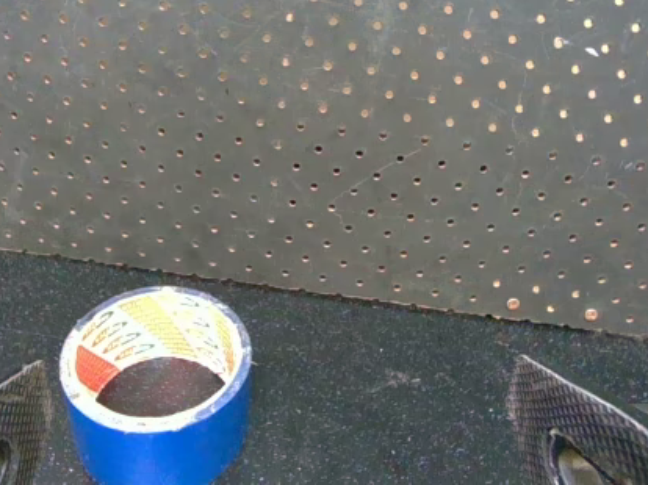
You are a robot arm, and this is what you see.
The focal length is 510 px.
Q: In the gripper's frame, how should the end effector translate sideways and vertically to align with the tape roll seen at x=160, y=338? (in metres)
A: 0.074 meters to the left, 0.136 meters down.
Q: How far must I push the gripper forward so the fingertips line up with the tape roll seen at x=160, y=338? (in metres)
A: 0.154 meters.
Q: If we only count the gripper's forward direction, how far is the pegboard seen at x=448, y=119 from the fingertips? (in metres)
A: 0.222 meters.
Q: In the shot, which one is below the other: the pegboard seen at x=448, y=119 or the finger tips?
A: The finger tips.
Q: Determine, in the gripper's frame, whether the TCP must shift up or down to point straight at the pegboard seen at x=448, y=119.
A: Down.
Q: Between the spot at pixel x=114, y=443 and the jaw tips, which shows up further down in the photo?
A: The spot at pixel x=114, y=443.
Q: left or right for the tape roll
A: Left.
